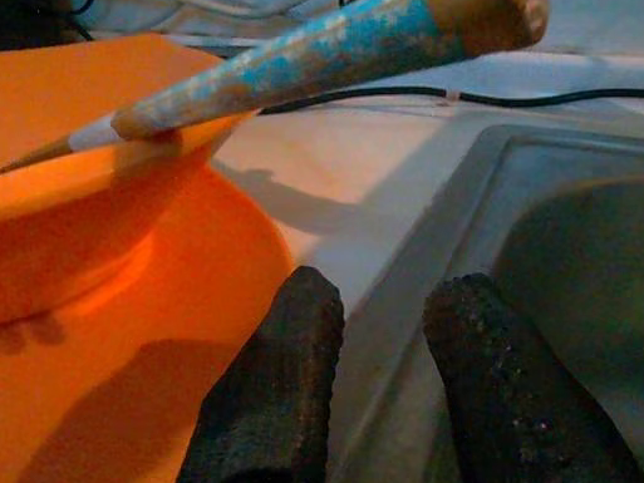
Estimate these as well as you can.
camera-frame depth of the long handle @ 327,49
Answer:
Roughly 6.3 centimeters.
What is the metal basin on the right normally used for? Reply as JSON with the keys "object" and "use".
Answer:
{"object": "sink", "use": "washing things and draining away water"}
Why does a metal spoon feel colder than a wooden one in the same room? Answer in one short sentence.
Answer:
Metal conducts heat away from your hand faster than wood does.
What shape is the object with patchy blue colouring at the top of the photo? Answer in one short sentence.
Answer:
It is long and rod-like, getting narrower towards the left.
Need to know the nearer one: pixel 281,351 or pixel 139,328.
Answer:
It looks like pixel 281,351 is nearer.
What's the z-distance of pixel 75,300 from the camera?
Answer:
It's 16.5 centimeters away.
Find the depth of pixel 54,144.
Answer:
Around 13.2 centimeters.
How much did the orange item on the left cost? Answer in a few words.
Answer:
Can't tell from the photo.
